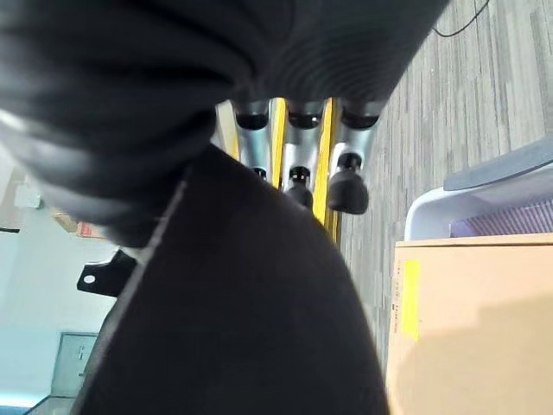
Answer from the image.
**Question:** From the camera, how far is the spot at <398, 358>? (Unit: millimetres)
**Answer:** Around 440 millimetres.

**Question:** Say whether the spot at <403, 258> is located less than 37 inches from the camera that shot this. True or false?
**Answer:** true

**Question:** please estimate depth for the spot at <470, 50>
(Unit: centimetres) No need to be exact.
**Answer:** Its depth is about 99 centimetres.

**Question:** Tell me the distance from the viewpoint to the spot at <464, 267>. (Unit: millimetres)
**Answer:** 338 millimetres.

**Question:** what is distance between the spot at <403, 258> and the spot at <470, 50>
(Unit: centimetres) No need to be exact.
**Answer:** Around 99 centimetres, point to point.

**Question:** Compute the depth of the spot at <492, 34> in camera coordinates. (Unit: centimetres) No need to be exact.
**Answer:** Roughly 90 centimetres from the viewpoint.

